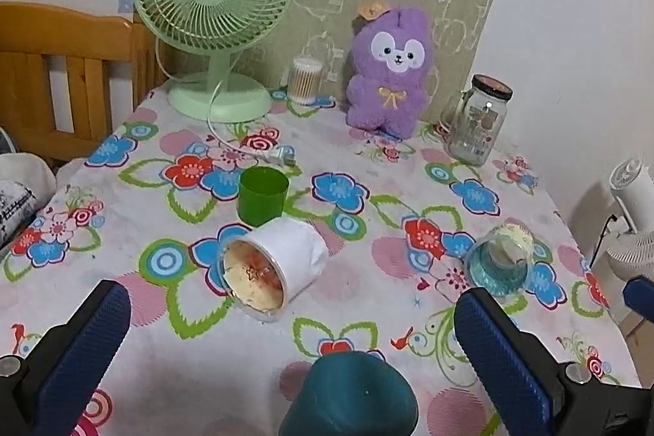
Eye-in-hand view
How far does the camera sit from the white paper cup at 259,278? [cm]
~35.1 centimeters

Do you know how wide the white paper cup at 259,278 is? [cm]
~6.5 centimeters

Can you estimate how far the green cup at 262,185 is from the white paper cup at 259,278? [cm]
~11.5 centimeters

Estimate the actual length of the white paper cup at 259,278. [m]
~0.094 meters

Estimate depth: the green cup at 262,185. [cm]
~43.2 centimeters

